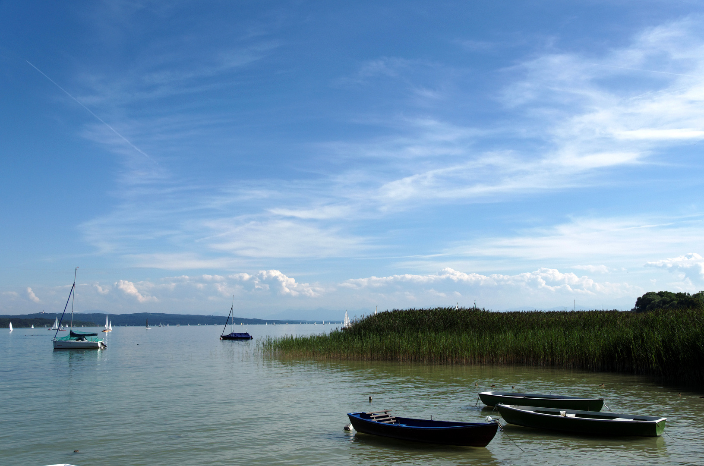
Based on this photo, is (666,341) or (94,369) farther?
(94,369)

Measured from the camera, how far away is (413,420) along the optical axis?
13148 mm

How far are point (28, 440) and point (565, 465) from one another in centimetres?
1563

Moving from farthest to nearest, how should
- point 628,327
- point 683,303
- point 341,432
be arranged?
point 683,303, point 628,327, point 341,432

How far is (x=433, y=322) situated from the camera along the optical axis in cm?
3666

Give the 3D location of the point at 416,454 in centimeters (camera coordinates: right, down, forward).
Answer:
(166, 572, 1235)

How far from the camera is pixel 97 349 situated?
61.6m

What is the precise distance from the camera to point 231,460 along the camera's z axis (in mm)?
12242

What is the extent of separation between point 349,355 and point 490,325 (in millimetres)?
10433

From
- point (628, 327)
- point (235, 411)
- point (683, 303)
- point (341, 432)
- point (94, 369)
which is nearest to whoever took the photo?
point (341, 432)

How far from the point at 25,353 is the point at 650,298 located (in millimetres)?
83995

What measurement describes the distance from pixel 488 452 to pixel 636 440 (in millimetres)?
4180

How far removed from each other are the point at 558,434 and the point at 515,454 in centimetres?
234

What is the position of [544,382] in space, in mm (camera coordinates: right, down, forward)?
(8880, 6914, 22078)

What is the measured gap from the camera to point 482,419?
15.3 m

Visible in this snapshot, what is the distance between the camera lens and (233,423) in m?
16.3

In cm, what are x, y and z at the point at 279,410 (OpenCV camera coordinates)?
(-277, 680, 1823)

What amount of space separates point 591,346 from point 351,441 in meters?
17.3

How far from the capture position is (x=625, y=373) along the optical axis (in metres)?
23.8

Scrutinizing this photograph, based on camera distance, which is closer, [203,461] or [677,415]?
[203,461]

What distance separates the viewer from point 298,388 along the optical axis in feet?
76.3

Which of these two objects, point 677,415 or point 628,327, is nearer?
point 677,415

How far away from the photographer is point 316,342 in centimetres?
3722
